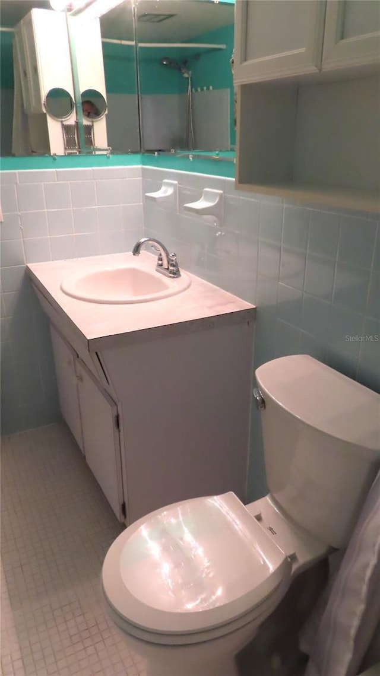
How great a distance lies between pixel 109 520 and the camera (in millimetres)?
1840

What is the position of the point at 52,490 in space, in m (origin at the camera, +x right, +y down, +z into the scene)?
(-0.56, 0.63, 2.00)

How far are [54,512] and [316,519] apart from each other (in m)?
1.12

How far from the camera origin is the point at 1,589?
1587mm

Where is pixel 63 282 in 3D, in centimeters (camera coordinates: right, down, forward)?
(-47, -20, 180)

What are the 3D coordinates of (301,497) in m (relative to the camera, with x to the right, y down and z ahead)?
(0.27, 0.39, 1.18)

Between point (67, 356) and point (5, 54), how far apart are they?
1.17m

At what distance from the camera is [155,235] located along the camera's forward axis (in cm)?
216

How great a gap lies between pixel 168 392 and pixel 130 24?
4.88ft

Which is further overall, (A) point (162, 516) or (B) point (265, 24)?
(A) point (162, 516)

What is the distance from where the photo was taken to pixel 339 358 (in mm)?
1281

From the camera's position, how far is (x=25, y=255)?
6.79ft

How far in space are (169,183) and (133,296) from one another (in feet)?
1.56

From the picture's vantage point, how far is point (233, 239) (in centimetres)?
163

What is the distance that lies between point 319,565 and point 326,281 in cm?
76

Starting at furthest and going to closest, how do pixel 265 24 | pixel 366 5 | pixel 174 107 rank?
pixel 174 107 > pixel 265 24 > pixel 366 5

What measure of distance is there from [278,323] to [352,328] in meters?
0.31

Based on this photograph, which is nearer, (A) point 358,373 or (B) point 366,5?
(B) point 366,5

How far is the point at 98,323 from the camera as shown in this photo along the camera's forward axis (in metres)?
1.46

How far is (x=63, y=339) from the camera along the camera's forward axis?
6.21ft

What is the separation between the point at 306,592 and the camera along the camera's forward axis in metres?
1.35

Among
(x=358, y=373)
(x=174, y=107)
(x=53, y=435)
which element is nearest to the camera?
(x=358, y=373)

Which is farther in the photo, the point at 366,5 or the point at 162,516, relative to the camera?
the point at 162,516
